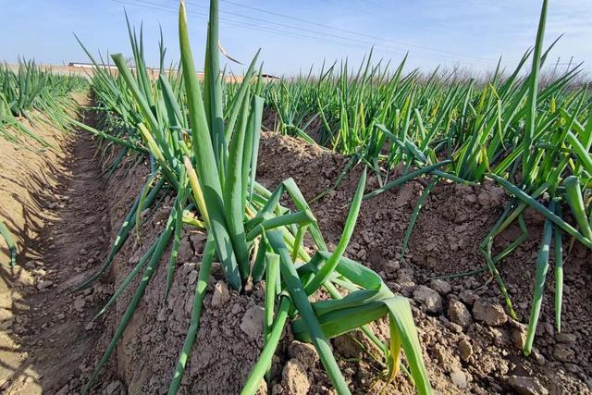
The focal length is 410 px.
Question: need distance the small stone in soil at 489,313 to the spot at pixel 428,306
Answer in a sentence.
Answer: The small stone in soil at 489,313 and the spot at pixel 428,306 sit about 66 millimetres from each other.

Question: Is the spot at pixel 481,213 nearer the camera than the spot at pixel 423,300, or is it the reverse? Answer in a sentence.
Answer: Of the spot at pixel 481,213 and the spot at pixel 423,300, the one in front from the camera's view is the spot at pixel 423,300.

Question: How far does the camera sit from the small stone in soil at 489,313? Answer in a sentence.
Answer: The estimated depth of the small stone in soil at 489,313 from the camera is 465 millimetres.

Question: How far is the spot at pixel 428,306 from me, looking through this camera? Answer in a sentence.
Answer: The z-distance from the camera to the spot at pixel 428,306 is 479 millimetres.

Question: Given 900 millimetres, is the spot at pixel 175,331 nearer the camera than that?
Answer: Yes.

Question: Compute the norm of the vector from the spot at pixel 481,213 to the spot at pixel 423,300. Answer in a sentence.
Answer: The distance from the spot at pixel 481,213 to the spot at pixel 423,300 is 180 millimetres.

